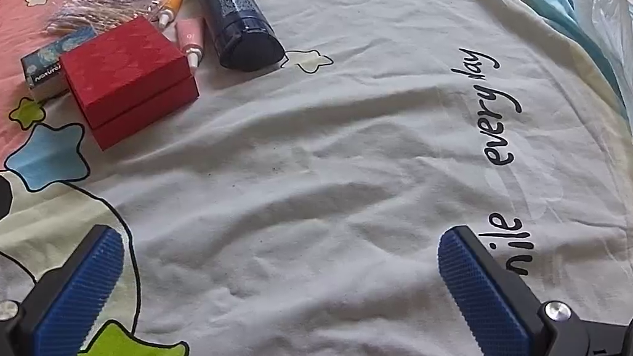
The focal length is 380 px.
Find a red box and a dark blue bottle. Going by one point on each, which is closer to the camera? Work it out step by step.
Red box: pixel (126, 78), depth ~ 19.7 cm
Dark blue bottle: pixel (246, 45), depth ~ 23.5 cm
Comparison: 19.7 < 23.5
Closer to the camera: red box
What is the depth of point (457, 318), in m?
0.138
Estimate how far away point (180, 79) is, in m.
0.216
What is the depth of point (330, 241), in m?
0.169
